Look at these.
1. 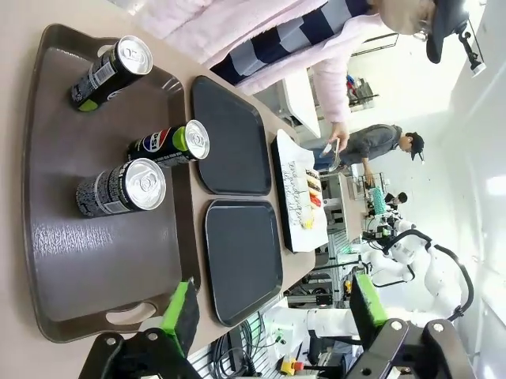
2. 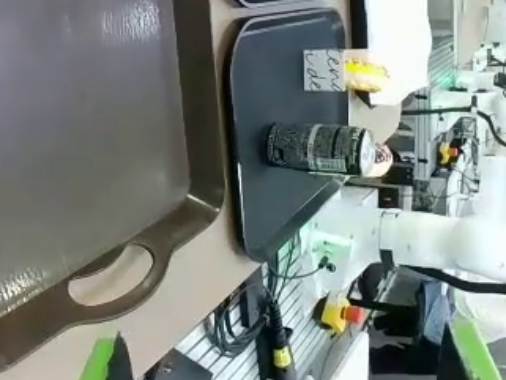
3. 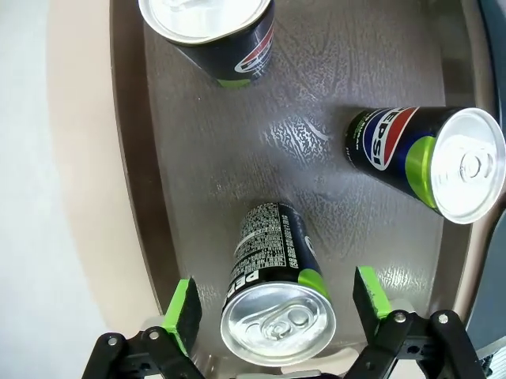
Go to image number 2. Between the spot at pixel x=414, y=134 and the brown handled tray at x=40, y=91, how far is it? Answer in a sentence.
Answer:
I get 252.7 centimeters.
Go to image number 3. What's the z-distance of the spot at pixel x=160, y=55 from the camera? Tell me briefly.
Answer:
Somewhere near 19.7 centimeters.
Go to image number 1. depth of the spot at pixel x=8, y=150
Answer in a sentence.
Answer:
Its depth is about 22.9 centimeters.
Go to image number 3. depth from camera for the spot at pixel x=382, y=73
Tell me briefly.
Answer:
About 19.7 centimeters.
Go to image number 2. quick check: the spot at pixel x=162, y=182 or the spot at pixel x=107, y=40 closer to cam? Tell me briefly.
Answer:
Should be the spot at pixel x=107, y=40.
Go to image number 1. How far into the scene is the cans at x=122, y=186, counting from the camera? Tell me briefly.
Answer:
Roughly 24.8 centimeters.
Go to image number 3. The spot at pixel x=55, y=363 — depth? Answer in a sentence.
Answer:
The camera is 31.4 centimeters from the spot at pixel x=55, y=363.
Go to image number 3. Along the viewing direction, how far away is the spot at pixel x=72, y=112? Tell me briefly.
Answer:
About 21.3 centimeters from the camera.
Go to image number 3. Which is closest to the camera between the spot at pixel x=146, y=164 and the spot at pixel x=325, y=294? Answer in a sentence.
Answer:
The spot at pixel x=325, y=294 is nearer.
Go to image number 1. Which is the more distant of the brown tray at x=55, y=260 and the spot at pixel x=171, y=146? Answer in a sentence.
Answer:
The spot at pixel x=171, y=146 is further away.
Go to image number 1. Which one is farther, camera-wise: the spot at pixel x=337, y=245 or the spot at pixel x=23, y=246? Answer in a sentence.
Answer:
The spot at pixel x=337, y=245, it's more distant.
